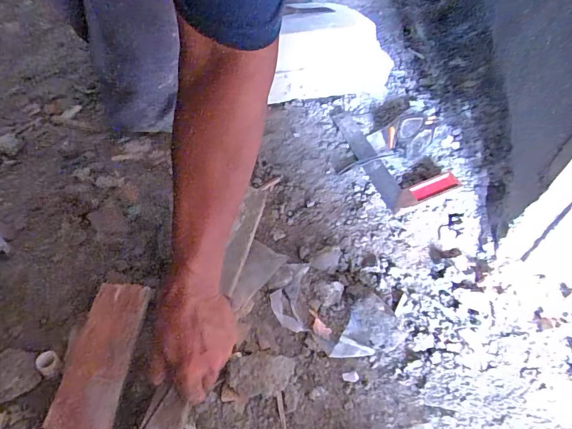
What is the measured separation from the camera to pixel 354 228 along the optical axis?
69.2cm

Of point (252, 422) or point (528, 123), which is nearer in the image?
point (252, 422)

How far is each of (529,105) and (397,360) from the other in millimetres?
500

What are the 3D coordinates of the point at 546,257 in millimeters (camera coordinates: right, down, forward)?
(377, 63, 611)

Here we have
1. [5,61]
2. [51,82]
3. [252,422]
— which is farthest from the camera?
[5,61]

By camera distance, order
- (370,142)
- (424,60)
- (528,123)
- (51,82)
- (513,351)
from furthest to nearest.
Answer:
(424,60) → (51,82) → (370,142) → (528,123) → (513,351)

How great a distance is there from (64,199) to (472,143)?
0.769 m

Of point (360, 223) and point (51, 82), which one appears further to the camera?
point (51, 82)

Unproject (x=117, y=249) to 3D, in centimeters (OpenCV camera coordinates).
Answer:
(-26.4, 5.5, 65.1)

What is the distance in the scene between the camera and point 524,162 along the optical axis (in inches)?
25.38

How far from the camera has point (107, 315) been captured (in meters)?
0.551

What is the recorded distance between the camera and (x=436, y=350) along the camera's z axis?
0.556 metres

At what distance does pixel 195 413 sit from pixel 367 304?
25.3 centimetres

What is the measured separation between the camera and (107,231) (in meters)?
0.670

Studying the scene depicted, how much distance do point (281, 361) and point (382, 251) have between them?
234 millimetres

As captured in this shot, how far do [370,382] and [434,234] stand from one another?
26.8cm

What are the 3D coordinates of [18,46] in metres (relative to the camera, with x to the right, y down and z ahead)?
(-0.681, -0.429, 1.048)

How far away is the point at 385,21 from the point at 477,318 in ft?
3.393

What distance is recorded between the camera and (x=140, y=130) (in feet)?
2.746

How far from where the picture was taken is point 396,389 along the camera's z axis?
528 mm

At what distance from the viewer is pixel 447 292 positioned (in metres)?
0.612

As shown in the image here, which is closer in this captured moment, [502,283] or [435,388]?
[435,388]

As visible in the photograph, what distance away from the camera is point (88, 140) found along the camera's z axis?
2.766 ft
